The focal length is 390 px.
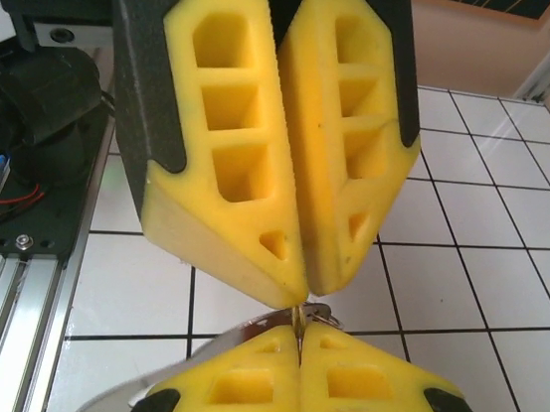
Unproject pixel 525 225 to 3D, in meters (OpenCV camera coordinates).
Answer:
(0.328, 0.026, 0.497)

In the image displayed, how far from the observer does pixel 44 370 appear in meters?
0.30

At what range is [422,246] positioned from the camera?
0.44 meters

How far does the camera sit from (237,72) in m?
0.07

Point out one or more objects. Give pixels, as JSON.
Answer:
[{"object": "flat silvery key", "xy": [201, 351]}]

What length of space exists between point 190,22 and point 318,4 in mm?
26

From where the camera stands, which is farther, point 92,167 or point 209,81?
point 92,167

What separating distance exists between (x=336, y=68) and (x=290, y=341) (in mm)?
56

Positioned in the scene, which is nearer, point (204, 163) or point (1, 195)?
point (204, 163)

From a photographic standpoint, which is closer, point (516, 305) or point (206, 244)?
point (206, 244)

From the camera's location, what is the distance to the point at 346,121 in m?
0.08

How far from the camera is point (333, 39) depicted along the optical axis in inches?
3.05

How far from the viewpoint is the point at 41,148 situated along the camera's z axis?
339mm

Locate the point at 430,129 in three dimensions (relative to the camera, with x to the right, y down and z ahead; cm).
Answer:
(23.2, -11.4, 57.5)

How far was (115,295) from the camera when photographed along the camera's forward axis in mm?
347

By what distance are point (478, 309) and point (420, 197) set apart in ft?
0.49

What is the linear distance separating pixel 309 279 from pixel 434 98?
0.62 m

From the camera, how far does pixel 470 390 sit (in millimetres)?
357
